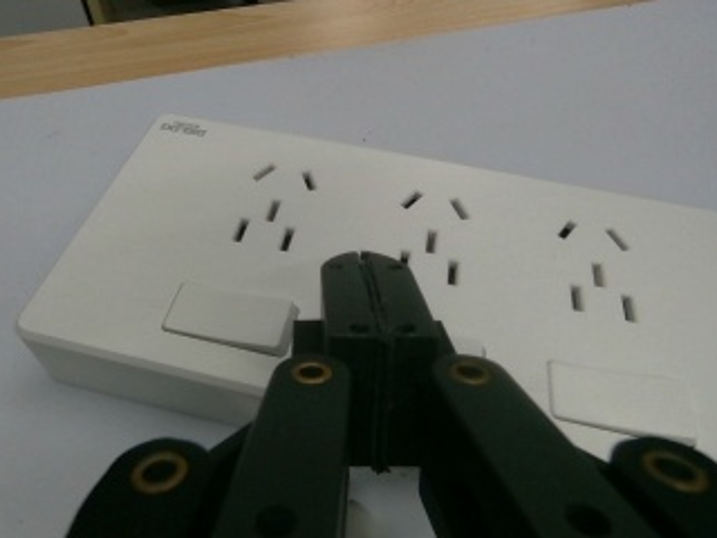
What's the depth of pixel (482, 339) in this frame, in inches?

~4.6 in

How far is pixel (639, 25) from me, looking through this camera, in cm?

~27.6 cm

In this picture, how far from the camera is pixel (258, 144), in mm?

~150 mm

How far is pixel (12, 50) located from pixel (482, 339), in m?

~0.284 m

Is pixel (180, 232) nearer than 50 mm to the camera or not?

no

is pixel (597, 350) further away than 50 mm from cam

yes

